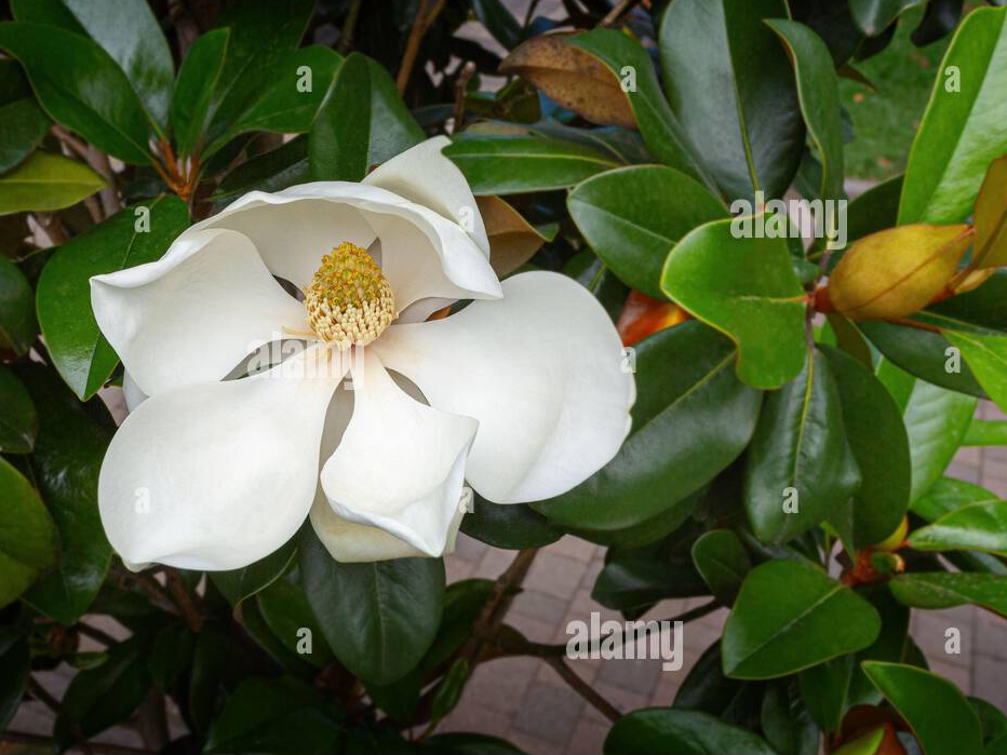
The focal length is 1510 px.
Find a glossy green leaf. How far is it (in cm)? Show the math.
Position in the image: (67, 498)
Edge pixels: (44, 366), (76, 619)
Size in the image = √((76 − 44)² + (619 − 366)²) = 255 px
Real size ≈ 11.4 cm
Distance from the camera = focal length × real size ÷ size in the image = 1510 × 11.4 ÷ 255 = 67.5 cm
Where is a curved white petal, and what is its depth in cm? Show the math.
Position in the image: (360, 224)
Edge pixels: (191, 227), (494, 272)
Size in the image = √((494 − 191)² + (272 − 227)²) = 306 px
Real size ≈ 11.5 cm
Distance from the camera = focal length × real size ÷ size in the image = 1510 × 11.5 ÷ 306 = 56.7 cm
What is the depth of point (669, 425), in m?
0.58
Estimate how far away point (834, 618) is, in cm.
72.4
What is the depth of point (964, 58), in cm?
61.0
